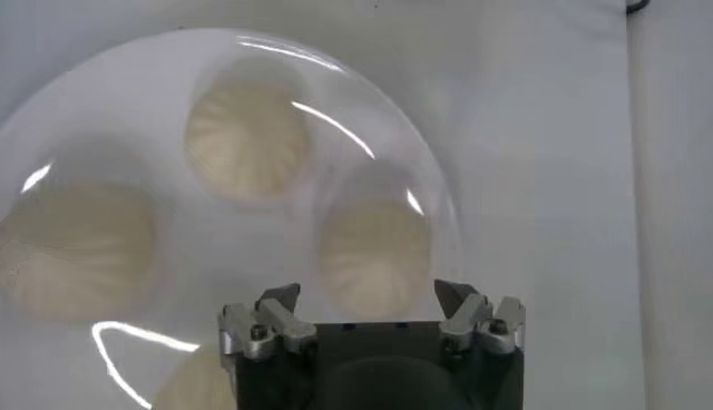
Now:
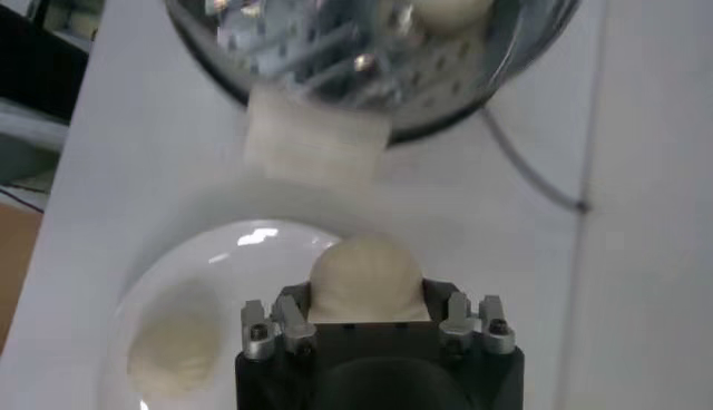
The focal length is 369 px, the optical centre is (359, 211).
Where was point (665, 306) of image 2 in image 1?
out of view
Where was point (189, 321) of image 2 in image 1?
[104, 198]
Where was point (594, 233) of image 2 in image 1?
[651, 41]
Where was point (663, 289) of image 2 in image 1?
out of view
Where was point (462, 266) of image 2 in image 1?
[494, 94]
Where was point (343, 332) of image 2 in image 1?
on the gripper
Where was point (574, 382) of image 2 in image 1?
[659, 232]
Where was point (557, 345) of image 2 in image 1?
[630, 187]
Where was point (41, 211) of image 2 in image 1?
out of view
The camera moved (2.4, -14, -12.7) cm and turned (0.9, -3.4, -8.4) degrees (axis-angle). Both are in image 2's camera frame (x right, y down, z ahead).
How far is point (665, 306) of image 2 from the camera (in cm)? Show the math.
Match in image 1: out of view, so can't triangulate
Depth by eye ≈ 46.0 cm
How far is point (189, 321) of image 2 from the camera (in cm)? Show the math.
Match in image 1: (104, 198)
Lens distortion: small
Corrected for the turn = (104, 198) rotated by (-0.9, 3.4, 8.4) degrees = (139, 170)
Parallax in y = 170 − 321 = -151 px
Pixels from centre = 170 − 211 = -41 px
Depth = (focal length × move down − pixels from centre × move ahead) / parallax = (369 × (-14) − (-41) × (-12.7)) / (-151) = (-5166 − 520.7) / (-151) = -5686.7 / (-151) = 37.7 cm
